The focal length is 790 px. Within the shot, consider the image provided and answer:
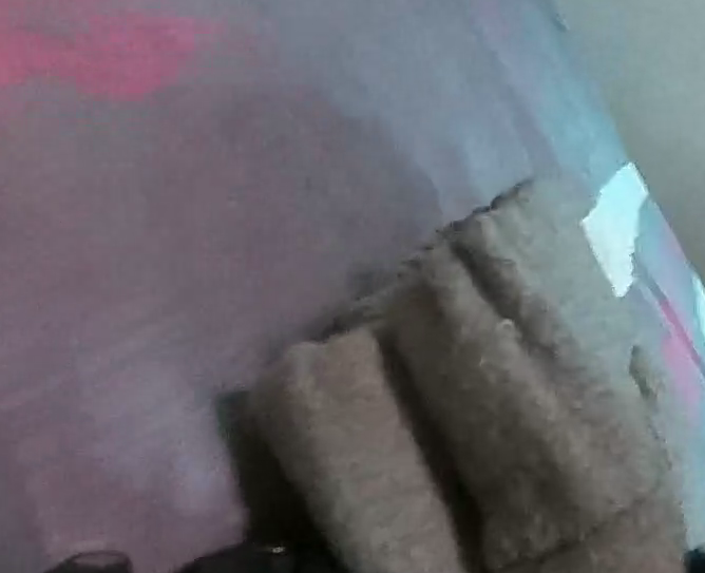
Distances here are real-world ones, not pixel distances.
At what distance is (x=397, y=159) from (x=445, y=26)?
0.181m

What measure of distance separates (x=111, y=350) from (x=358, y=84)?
0.474 ft

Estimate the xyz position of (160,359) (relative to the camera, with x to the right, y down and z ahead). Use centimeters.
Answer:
(-2.6, 0.9, 10.2)

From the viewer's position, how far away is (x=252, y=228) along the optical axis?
136 millimetres

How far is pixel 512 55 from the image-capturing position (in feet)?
1.693

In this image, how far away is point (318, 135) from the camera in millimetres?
180

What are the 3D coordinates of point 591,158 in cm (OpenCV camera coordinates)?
(19.6, -10.8, 62.7)

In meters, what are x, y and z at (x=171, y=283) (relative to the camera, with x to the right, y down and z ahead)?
(-0.026, -0.001, 0.111)

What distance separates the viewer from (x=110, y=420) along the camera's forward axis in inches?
3.54

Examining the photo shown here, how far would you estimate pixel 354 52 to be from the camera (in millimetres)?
231

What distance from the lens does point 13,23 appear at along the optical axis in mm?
105

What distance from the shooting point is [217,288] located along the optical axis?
0.120 meters

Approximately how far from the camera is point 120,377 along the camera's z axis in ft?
0.310

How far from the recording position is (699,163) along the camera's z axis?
150.8 cm

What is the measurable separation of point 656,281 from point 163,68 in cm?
56.4

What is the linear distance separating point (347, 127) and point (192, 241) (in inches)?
3.42
